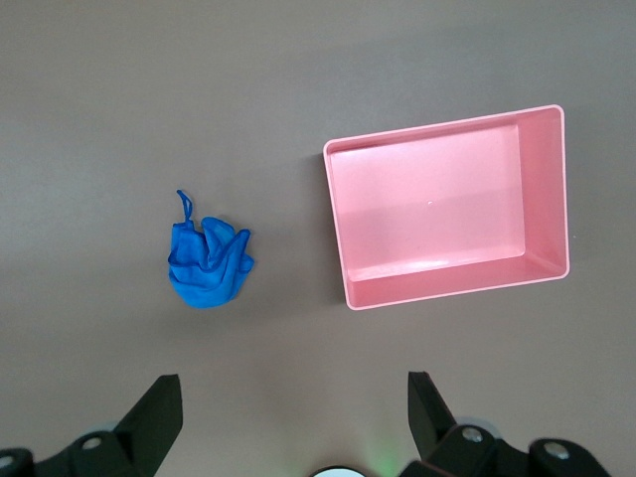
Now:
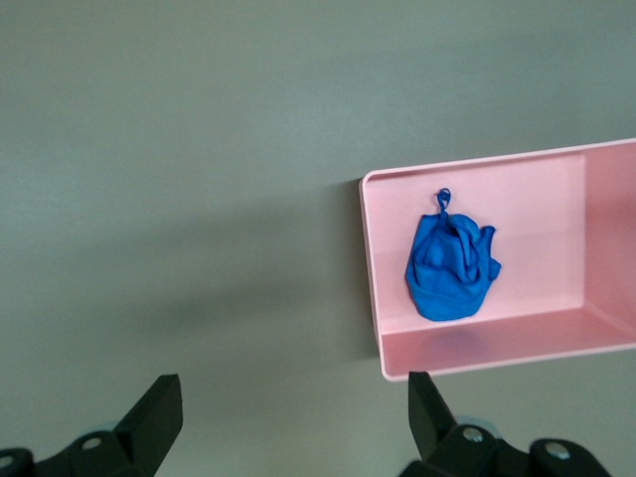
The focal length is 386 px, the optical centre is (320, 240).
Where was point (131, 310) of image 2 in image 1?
[147, 264]
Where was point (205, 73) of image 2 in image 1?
[200, 68]
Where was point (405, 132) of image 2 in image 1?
[364, 111]
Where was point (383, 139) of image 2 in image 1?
[345, 117]
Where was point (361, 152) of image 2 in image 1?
[328, 129]
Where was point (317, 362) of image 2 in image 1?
[300, 306]
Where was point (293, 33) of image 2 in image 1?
[269, 33]
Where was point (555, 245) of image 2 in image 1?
[496, 203]
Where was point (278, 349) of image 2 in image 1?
[267, 295]
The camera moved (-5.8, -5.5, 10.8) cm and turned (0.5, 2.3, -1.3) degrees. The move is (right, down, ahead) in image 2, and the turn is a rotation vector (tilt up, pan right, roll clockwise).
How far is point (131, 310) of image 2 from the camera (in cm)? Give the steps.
Same point in image 1: (147, 264)
Lens distortion: small
Corrected for the turn = (147, 264) rotated by (-0.5, -2.3, 1.3) degrees = (127, 264)
Parallax in y = 264 - 310 = -46 px
Pixels from centre = 264 - 240 = 24 px
Depth = (focal length × move down - pixels from centre × move ahead) / parallax = (386 × (-5.5) - 24 × 10.8) / (-46) = (-2123 - 259.2) / (-46) = -2382.2 / (-46) = 51.8 cm
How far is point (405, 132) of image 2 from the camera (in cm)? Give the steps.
Same point in image 1: (364, 111)
Lens distortion: small
Corrected for the turn = (364, 111) rotated by (-0.5, -2.3, 1.3) degrees = (351, 116)
Parallax in x = 351 - 405 = -54 px
Pixels from centre = 351 - 320 = 31 px
Depth = (focal length × move right - pixels from centre × move ahead) / parallax = (386 × (-5.8) - 31 × 10.8) / (-54) = (-2238.8 - 334.8) / (-54) = -2573.6 / (-54) = 47.7 cm
